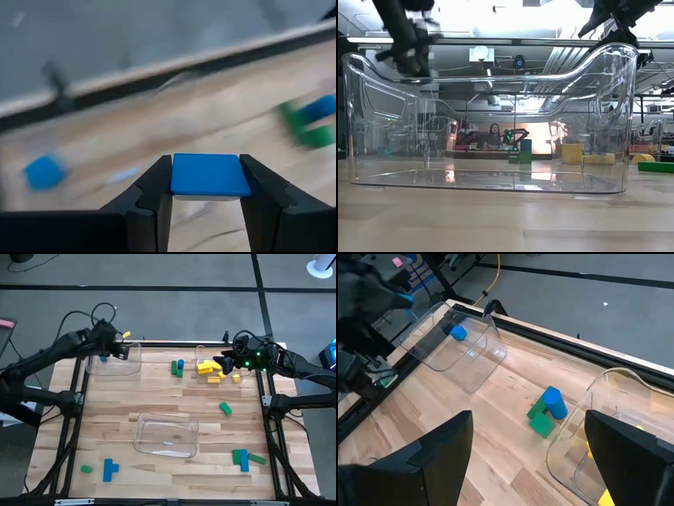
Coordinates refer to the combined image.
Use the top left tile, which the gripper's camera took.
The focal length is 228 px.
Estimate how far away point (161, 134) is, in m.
0.326
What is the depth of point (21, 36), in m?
1.262
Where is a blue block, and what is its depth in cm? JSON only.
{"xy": [210, 175], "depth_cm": 8.7}
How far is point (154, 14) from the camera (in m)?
1.428
